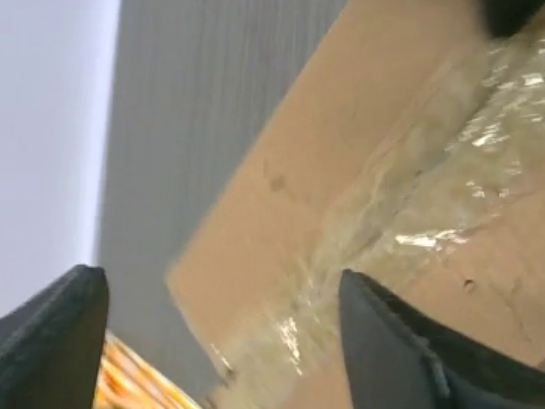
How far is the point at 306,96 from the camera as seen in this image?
293 mm

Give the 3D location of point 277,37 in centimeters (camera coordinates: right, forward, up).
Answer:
(0.4, 49.2, 13.7)

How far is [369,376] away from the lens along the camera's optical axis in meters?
0.121

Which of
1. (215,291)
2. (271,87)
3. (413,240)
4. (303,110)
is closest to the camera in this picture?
(413,240)

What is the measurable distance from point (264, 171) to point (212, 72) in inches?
10.44

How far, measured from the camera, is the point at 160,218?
600 millimetres

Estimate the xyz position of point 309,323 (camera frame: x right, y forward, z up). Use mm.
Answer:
(17, 284, -56)

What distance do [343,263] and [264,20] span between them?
294 millimetres

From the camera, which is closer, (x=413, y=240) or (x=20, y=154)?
(x=413, y=240)

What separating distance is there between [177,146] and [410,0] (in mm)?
369

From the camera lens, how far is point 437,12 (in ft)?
0.807

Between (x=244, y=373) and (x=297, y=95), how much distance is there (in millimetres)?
141

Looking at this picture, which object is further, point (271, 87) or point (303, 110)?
point (271, 87)

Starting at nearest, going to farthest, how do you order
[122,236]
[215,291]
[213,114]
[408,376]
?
[408,376]
[215,291]
[213,114]
[122,236]

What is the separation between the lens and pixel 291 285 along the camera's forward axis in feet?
0.989

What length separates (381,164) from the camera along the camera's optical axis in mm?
269

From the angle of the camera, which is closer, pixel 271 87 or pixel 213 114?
pixel 271 87

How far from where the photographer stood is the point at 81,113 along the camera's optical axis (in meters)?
0.705

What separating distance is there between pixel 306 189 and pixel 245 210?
43 millimetres

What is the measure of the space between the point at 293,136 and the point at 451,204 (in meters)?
0.091

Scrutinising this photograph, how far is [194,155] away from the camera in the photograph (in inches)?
22.27

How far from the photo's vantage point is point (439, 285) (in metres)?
0.244

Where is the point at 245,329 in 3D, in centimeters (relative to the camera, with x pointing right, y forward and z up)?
(-1.4, 31.4, -6.6)
